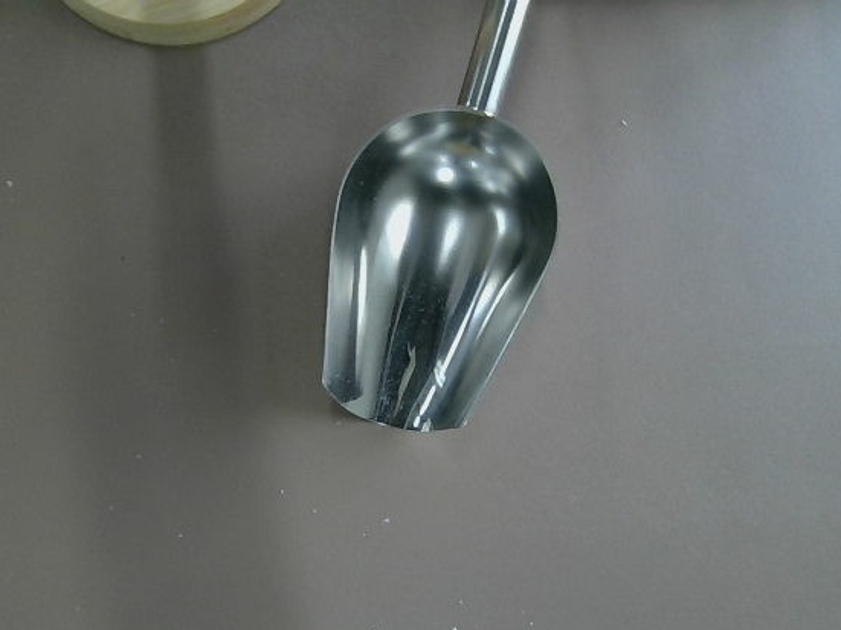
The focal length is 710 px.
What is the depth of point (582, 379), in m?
0.350
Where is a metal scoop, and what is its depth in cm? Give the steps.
Location: (444, 220)
Opposite edges: (416, 429), (467, 71)
Apparent size = √((467 − 416)² + (429 − 71)²) = 362 px
Real size ≈ 16.2 cm
Distance = focal length × real size / apparent size = 710 × 16.2 / 362 = 31.8 cm
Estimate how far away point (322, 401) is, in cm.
34.8
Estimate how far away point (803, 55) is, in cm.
35.0
